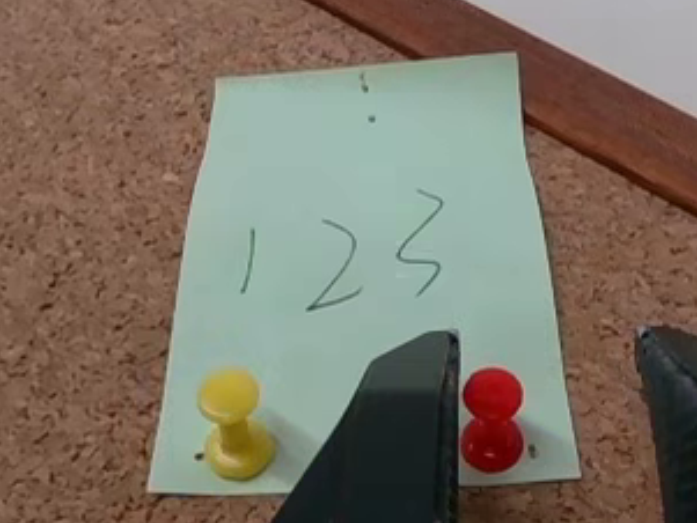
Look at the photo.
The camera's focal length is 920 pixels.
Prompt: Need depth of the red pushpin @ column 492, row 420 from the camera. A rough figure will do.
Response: 0.10 metres

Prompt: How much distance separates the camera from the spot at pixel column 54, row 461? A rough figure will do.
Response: 0.11 metres

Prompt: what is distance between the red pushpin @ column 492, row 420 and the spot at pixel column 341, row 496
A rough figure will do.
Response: 0.04 metres

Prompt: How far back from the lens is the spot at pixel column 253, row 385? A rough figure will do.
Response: 0.10 metres

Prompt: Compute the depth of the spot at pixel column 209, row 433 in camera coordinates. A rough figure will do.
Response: 0.11 metres

